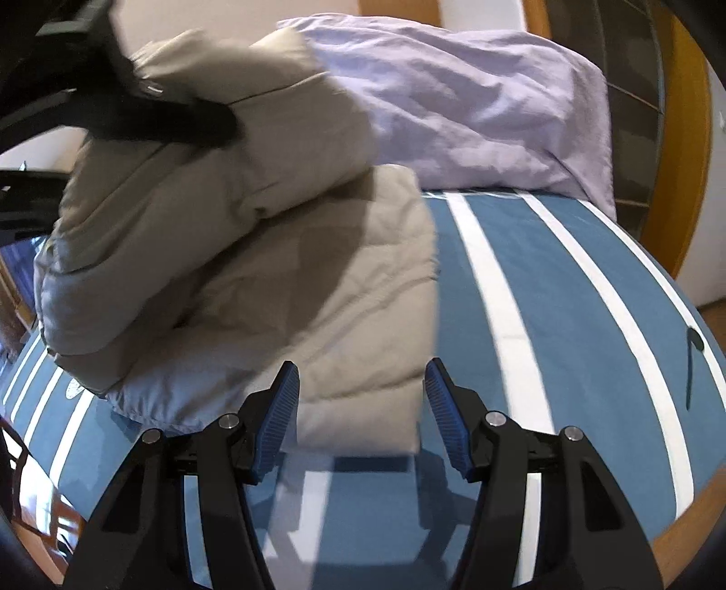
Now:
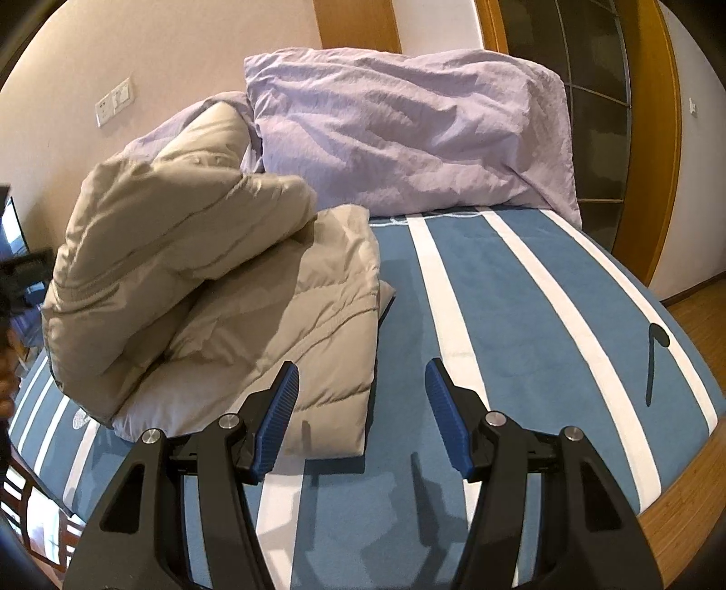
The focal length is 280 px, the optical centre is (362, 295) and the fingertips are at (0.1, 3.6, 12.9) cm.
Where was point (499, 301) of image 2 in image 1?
[549, 286]
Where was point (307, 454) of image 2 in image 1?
[347, 450]
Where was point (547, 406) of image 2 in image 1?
[601, 403]
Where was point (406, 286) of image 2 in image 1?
[451, 261]
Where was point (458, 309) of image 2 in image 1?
[508, 290]
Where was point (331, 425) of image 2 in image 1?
[379, 416]
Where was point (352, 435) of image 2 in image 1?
[403, 429]
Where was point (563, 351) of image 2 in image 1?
[614, 345]
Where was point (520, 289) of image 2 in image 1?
[568, 276]
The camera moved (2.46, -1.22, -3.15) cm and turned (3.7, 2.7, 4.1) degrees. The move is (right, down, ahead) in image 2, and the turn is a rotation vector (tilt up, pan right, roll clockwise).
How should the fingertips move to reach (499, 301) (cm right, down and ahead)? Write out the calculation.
In image 1: (549, 286)
Lens distortion: too large to triangulate
Depth by eye ≈ 26.2 cm
Right of the camera ≈ 14.0 cm
Down from the camera ≈ 0.6 cm
From the fingertips = (right, down, depth) - fingertips = (14.0, 0.6, 26.2) - (0.1, 3.6, 12.9) = (13.9, -3.0, 13.3) cm
Would closing now pinch that exact spot? no
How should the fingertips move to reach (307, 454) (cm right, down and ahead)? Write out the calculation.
In image 1: (347, 450)
Lens distortion: too large to triangulate
Depth by eye ≈ 13.6 cm
Right of the camera ≈ -3.1 cm
Down from the camera ≈ 8.9 cm
From the fingertips = (right, down, depth) - fingertips = (-3.1, 8.9, 13.6) - (0.1, 3.6, 12.9) = (-3.2, 5.3, 0.7) cm
Would closing now pinch that exact spot? no
